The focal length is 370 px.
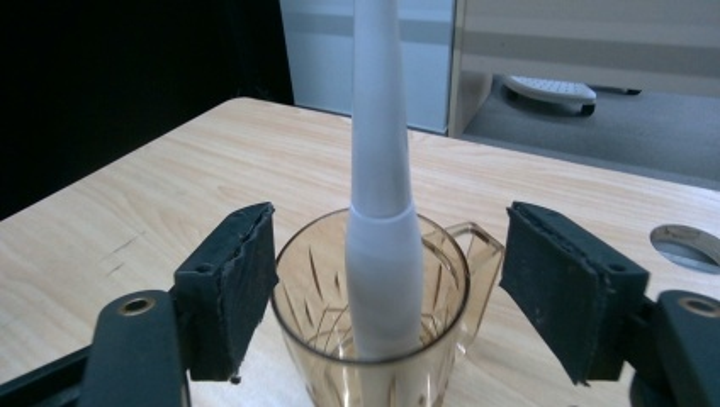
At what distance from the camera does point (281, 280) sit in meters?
0.153

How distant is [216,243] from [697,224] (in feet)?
1.170

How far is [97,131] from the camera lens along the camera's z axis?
1.139 meters

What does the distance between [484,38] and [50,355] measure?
1299 millimetres

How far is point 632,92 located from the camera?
1681mm

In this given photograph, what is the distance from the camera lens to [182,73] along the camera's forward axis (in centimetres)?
131.2

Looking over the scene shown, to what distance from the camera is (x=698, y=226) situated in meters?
0.281

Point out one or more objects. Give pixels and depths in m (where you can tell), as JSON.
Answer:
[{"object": "white toothbrush", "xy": [381, 211], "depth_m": 0.101}, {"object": "amber cut-glass mug", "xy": [318, 365]}]

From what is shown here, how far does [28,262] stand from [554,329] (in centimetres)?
39.9

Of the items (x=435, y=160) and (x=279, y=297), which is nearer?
(x=279, y=297)

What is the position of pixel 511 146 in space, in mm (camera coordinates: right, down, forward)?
(593, -220, 1429)

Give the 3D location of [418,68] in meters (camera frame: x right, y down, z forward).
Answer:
(0.217, -0.494, 1.351)

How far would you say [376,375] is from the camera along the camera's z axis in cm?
11.7

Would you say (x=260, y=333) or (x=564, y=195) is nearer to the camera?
(x=260, y=333)

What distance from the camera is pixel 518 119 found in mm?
1594

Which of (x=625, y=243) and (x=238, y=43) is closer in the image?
(x=625, y=243)

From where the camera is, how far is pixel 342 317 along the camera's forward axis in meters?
0.210

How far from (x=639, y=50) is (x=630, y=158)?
44.6cm
